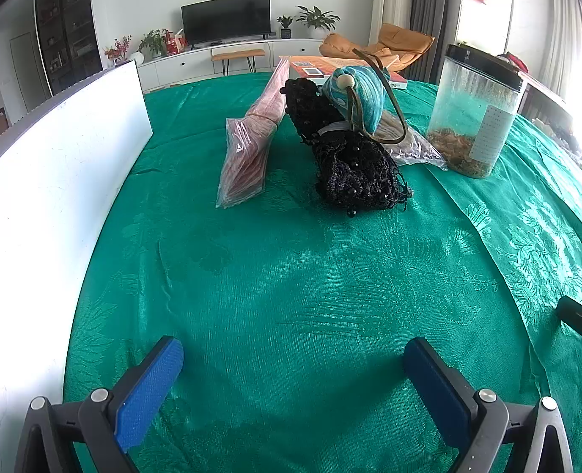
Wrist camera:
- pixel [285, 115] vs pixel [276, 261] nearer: Pixel [276, 261].
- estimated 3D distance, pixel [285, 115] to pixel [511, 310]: 10.8 inches.
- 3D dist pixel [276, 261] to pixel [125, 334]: 3.6 inches.
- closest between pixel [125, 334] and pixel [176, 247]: Pixel [125, 334].
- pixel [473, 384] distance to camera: 3.4 inches.
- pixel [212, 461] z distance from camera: 2.8 inches.
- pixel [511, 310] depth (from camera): 4.4 inches.
